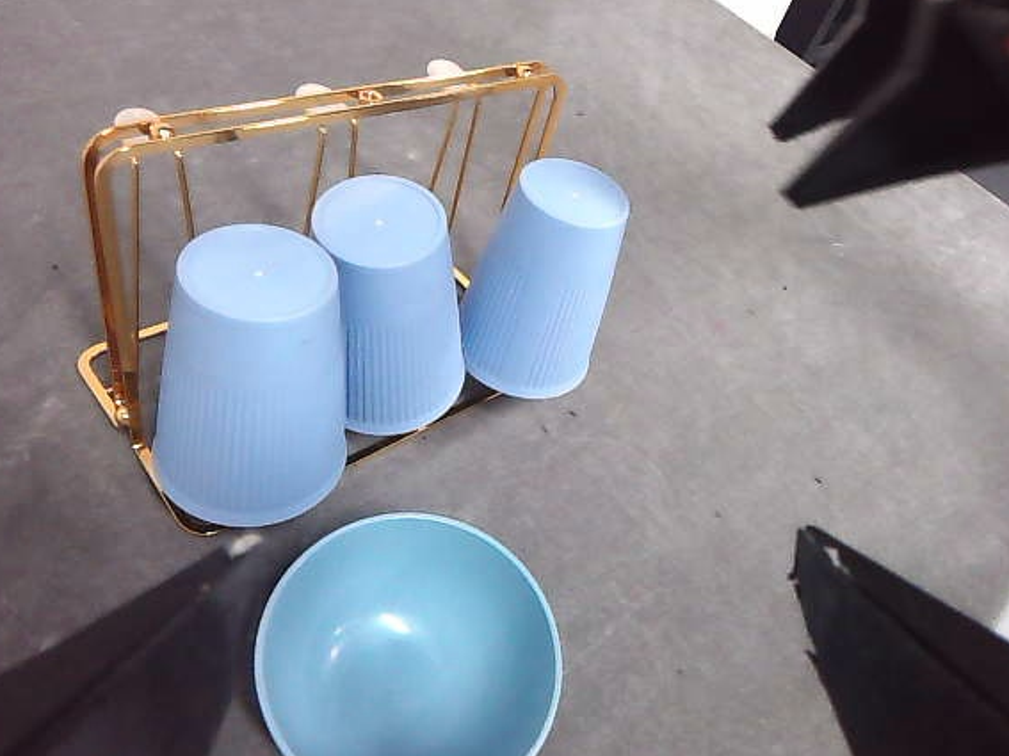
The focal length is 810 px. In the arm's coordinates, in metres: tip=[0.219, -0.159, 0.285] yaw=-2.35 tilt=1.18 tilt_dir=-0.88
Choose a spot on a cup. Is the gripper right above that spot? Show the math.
Cup: pixel (250, 449)
Spot straight below the gripper: below the picture
Gap right in the picture ≈ -0.078 m
Gap up in the picture ≈ 0.140 m
Picture right, in the arm's axes = (cos(yaw), sin(yaw)) = (cos(-2.35), sin(-2.35)) = (-0.703, -0.711)
Picture up, in the arm's axes = (-sin(yaw), cos(yaw)) = (0.711, -0.703)
Move = gap right * picture right + gap up * picture up = -0.078 * (-0.703, -0.711) + 0.140 * (0.711, -0.703) = (0.154, -0.043) m
Goal = tip + move = (0.219, -0.159) + (0.154, -0.043) = (0.373, -0.202) m
Distance to move = sqrt(0.154^2 + (-0.043)^2) = 0.160 m
Lined up (within 0.02 m)? 0.160 >= 0.02, so no
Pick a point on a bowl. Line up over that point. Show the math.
Bowl: pixel (411, 659)
Spot straight below the gripper: below the picture
Gap right in the picture ≈ 0.000 m
Gap up in the picture ≈ 0.103 m
Picture right, in the arm's axes = (cos(yaw), sin(yaw)) = (cos(-2.35), sin(-2.35)) = (-0.703, -0.711)
Picture up, in the arm's axes = (-sin(yaw), cos(yaw)) = (0.711, -0.703)
Move = gap right * picture right + gap up * picture up = 0.000 * (-0.703, -0.711) + 0.103 * (0.711, -0.703) = (0.073, -0.072) m
Goal = tip + move = (0.219, -0.159) + (0.073, -0.072) = (0.292, -0.231) m
Distance to move = sqrt(0.073^2 + (-0.072)^2) = 0.103 m
Lined up before the move (within 0.02 m)? 0.103 >= 0.02, so no
